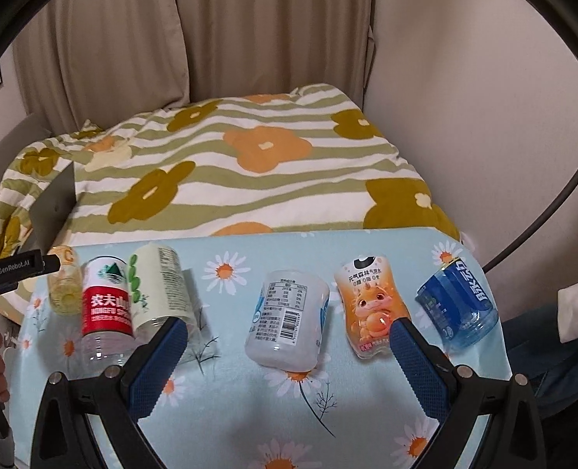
Checking: how far is point (465, 244) from my camera right now?
Answer:
23.6 inches
What's the spatial distance between point (122, 289) and point (156, 98)?
Answer:
51.4 inches
Is point (144, 224) farther from the camera than point (394, 263)? Yes or no?
Answer:
Yes
